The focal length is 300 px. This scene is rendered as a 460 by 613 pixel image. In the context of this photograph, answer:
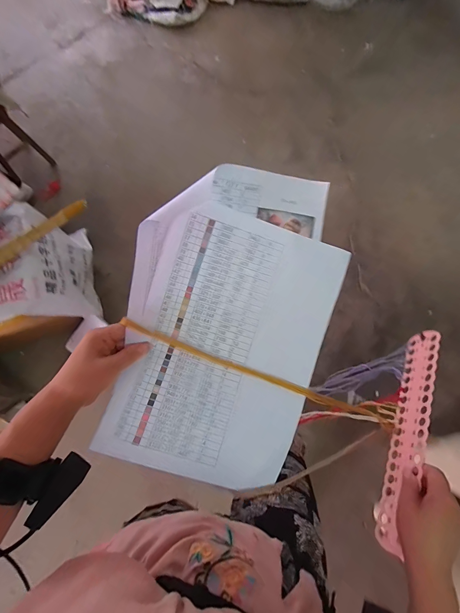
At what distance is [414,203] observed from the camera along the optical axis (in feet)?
4.352

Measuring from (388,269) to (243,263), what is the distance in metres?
1.163

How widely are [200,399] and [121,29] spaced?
2.485 m

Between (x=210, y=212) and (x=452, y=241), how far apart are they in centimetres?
133.7

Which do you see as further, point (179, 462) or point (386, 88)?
point (386, 88)

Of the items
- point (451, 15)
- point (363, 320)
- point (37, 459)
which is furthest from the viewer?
point (451, 15)

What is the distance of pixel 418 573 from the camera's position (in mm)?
304

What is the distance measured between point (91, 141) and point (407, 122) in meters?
1.709

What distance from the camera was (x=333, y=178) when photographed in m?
1.417

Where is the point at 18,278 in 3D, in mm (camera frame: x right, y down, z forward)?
(-733, -97, 1051)

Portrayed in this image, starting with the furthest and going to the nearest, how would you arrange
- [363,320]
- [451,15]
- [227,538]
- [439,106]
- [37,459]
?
1. [451,15]
2. [439,106]
3. [363,320]
4. [227,538]
5. [37,459]

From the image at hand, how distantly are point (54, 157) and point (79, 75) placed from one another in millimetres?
536

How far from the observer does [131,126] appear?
1727 millimetres

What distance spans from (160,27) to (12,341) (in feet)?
6.882

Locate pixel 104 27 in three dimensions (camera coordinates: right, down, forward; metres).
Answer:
(-0.784, -1.748, 1.902)

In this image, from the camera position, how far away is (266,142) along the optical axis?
5.232 ft

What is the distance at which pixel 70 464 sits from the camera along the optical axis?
0.330 meters

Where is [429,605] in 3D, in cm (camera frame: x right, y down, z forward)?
(18.8, 28.3, 28.6)

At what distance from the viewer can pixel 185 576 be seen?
338 mm

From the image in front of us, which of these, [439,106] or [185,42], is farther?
[185,42]

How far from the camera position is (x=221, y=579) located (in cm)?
33.9

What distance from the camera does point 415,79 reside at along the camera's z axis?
1546 millimetres

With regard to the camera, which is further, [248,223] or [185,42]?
[185,42]
